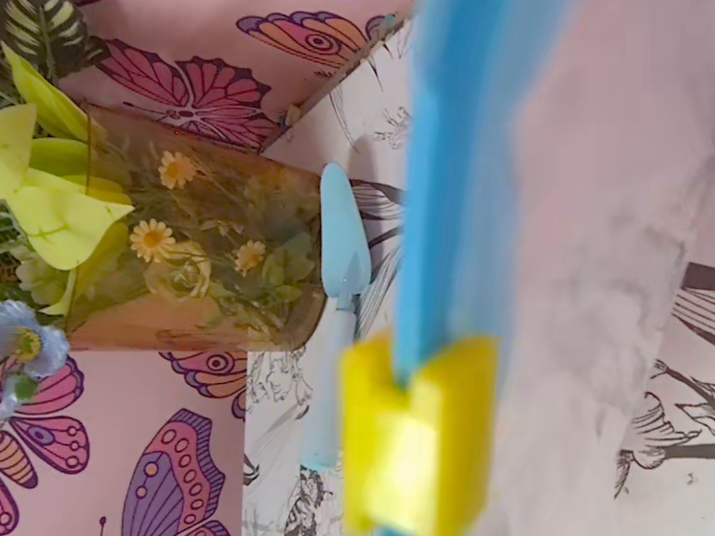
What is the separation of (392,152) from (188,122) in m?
0.327

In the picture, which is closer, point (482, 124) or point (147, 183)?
point (482, 124)

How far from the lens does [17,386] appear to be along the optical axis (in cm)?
43.4

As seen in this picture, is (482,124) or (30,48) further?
(30,48)

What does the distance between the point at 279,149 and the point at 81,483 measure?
0.341 m

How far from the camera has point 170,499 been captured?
27.22 inches

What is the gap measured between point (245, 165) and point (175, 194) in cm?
6.2

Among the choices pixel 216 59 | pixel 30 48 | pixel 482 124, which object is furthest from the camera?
pixel 216 59

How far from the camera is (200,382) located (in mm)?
729

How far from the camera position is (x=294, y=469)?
535 millimetres

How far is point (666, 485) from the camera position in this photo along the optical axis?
22.9 centimetres

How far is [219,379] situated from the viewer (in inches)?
29.07

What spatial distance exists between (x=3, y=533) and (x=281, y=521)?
24.8cm

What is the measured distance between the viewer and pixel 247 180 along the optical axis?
1.653 feet

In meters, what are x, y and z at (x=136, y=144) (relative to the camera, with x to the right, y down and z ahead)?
(-0.137, -0.074, 0.479)

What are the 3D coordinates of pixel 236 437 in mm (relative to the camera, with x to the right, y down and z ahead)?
(-122, 172, 733)

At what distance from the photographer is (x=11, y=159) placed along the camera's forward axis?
33.6cm
